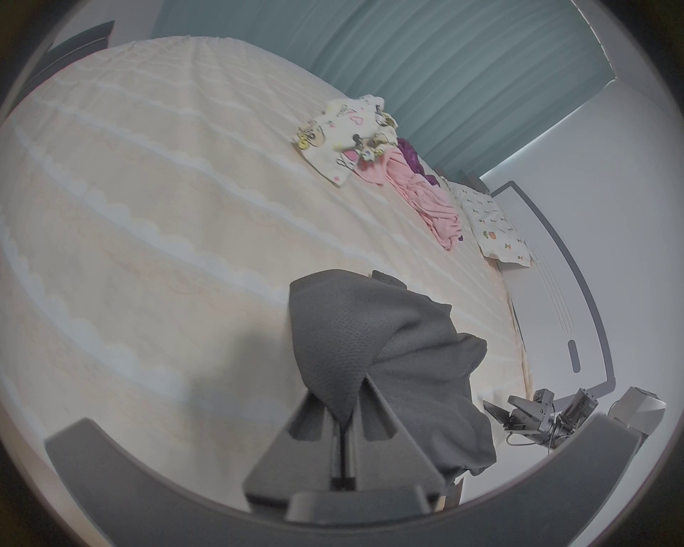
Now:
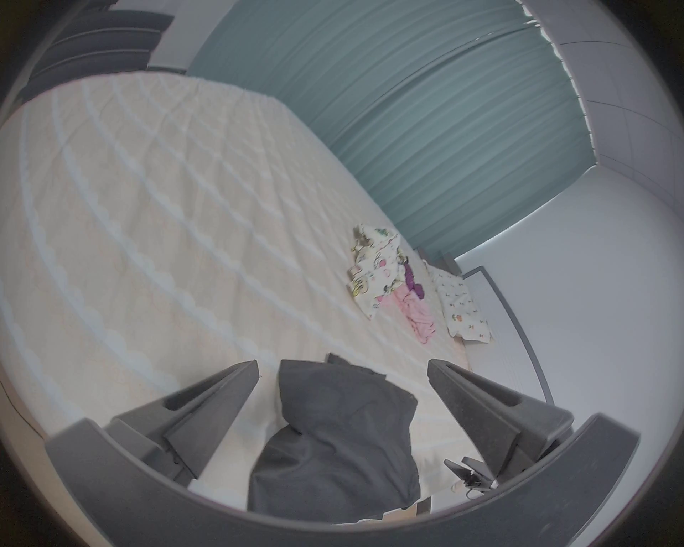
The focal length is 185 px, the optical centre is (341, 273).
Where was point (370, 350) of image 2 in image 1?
[332, 221]
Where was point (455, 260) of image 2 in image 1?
[481, 178]
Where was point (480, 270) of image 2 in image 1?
[510, 186]
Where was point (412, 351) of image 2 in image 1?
[430, 253]
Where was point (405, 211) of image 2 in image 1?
[411, 126]
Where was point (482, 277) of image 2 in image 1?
[514, 192]
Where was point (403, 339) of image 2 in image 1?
[410, 232]
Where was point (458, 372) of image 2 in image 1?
on the gripper
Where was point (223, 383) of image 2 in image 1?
on the gripper
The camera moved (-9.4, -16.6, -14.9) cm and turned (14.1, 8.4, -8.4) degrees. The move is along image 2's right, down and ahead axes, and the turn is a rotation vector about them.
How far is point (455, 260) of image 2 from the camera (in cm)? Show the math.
Same point in image 1: (481, 178)
Lens distortion: too large to triangulate
Depth ≈ 176.7 cm
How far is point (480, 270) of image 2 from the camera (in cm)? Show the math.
Same point in image 1: (510, 186)
Lens distortion: too large to triangulate
Depth ≈ 143.8 cm
